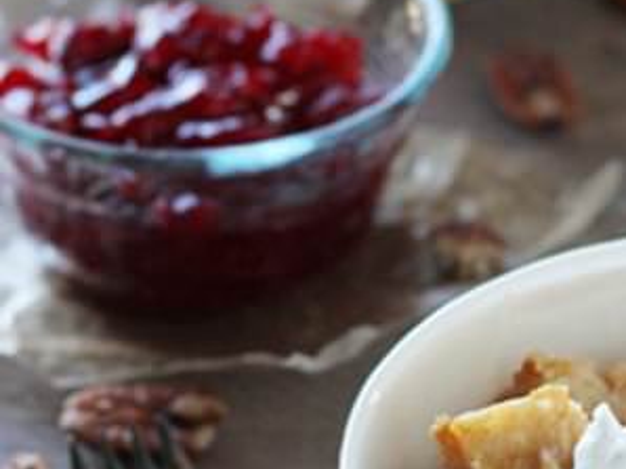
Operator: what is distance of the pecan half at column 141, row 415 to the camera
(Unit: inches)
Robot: Approx. 24.6 inches
